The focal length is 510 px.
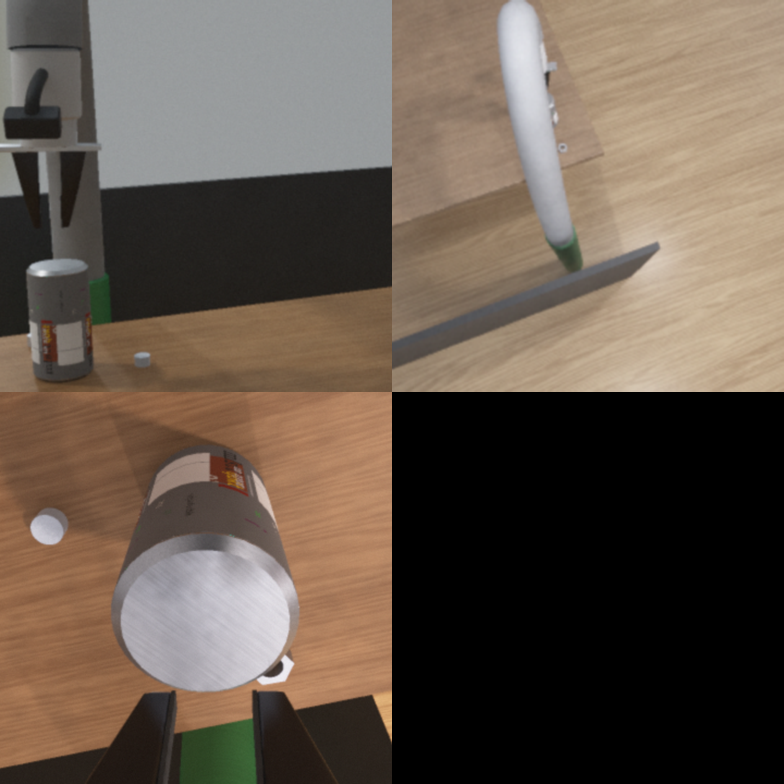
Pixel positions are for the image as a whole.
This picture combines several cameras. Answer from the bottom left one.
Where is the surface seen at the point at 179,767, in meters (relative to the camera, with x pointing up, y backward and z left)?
(-0.275, -0.783, 0.026)

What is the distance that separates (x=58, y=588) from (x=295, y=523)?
0.15 m

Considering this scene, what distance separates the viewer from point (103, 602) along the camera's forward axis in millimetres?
314

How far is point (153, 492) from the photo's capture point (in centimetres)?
22.7

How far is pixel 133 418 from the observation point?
0.852ft

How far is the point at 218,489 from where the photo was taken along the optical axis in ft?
0.66

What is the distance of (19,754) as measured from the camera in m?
0.38

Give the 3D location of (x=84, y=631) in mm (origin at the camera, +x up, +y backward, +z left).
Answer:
(-28, -325, 70)

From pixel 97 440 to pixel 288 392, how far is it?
3.96 inches

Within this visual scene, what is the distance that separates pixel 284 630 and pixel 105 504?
14.8 cm

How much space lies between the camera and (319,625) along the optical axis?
0.32 m

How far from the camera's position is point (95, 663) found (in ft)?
1.11

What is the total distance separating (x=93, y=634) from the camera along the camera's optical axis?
326 mm

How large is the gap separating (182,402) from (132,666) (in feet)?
0.56

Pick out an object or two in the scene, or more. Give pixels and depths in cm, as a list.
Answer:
- can (205, 576): 16.5 cm
- cap (49, 526): 27.8 cm
